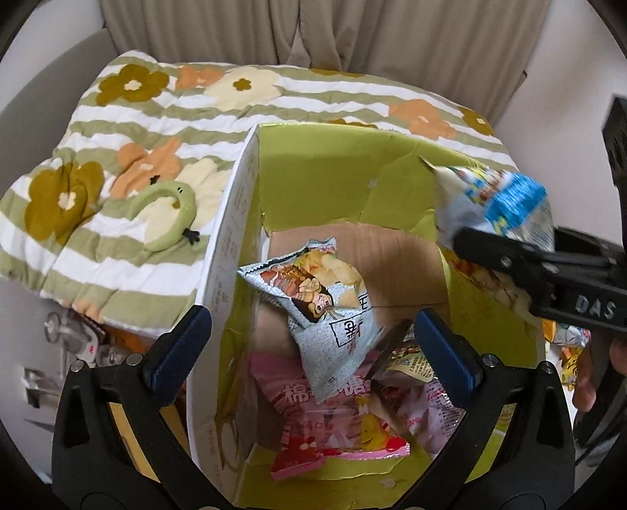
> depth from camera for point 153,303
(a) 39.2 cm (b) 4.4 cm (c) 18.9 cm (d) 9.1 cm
a
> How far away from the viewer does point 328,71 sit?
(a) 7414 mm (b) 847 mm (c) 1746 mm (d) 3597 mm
b
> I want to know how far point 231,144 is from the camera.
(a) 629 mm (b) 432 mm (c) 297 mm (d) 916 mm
a
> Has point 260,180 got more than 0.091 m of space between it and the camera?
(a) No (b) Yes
b
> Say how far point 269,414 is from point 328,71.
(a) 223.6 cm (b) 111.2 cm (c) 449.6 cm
b
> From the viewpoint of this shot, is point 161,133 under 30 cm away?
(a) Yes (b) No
b
